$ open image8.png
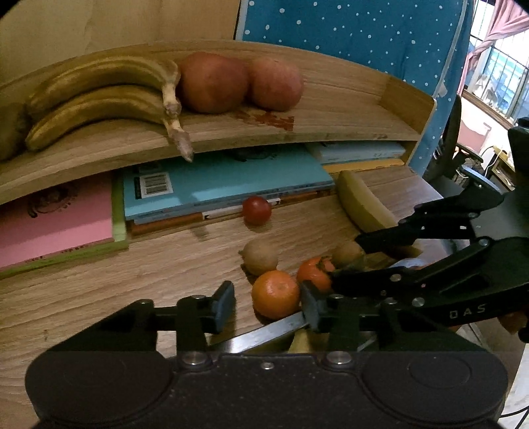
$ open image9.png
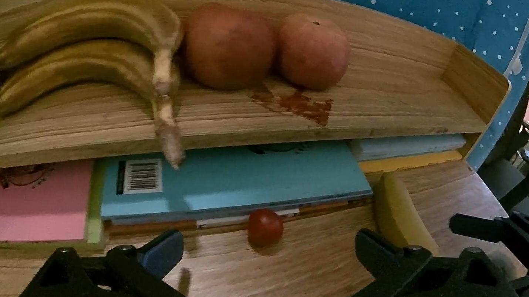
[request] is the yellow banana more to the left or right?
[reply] left
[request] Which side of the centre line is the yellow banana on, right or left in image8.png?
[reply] left
